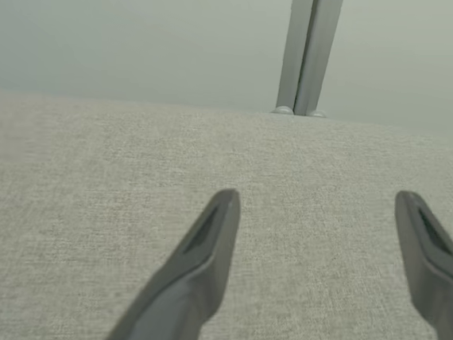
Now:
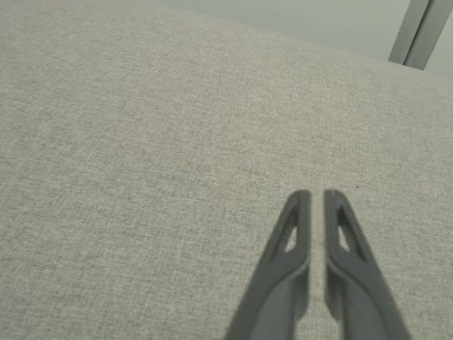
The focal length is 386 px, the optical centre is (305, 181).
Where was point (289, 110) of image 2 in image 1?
[89, 247]
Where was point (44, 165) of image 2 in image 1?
out of view
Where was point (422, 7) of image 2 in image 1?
[302, 36]
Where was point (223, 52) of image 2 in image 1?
[4, 161]
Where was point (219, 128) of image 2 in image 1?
out of view
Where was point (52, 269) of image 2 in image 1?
out of view
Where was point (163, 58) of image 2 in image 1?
out of view
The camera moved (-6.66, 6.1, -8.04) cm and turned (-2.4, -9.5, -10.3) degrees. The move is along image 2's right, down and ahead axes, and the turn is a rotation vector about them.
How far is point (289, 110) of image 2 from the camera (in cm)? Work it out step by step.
Same point in image 1: (89, 247)
Lens distortion: small
With the camera's turn undone = (89, 247) rotated by (2.4, 9.5, 10.3) degrees = (161, 195)
Disparity in x = 161 − 289 = -128 px
Pixels from centre = 161 − 305 = -144 px
Depth = (focal length × move right − pixels from centre × move ahead) ÷ disparity = (386 × (-6.66) − (-144) × (-8.04)) ÷ (-128) = (-2570.76 − 1157.76) ÷ (-128) = -3728.52 ÷ (-128) = 29.1 cm
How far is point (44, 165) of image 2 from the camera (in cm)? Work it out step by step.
Same point in image 1: out of view, so can't triangulate
Depth ≈ 19.9 cm
